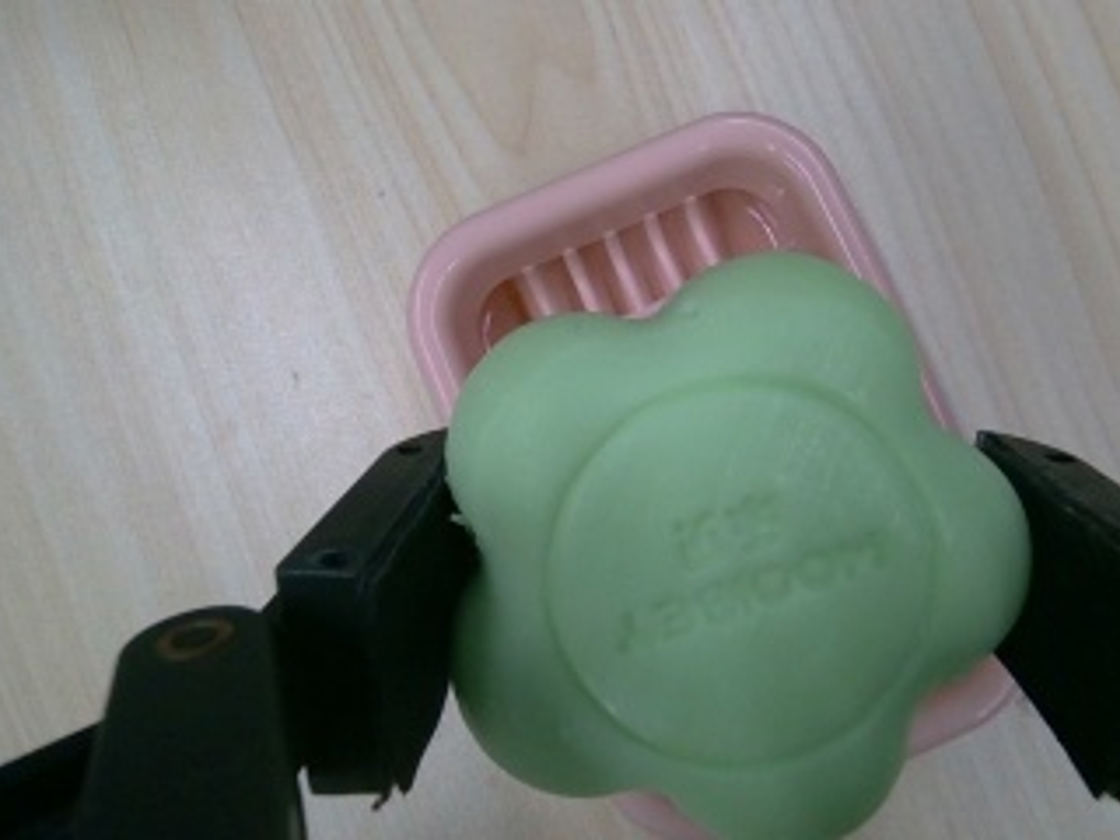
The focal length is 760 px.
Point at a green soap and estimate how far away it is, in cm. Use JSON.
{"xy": [754, 540], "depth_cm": 6.9}
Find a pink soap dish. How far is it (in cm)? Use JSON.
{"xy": [726, 190], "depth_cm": 14.0}
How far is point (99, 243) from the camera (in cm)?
17.0
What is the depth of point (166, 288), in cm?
16.9
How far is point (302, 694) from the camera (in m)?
0.067
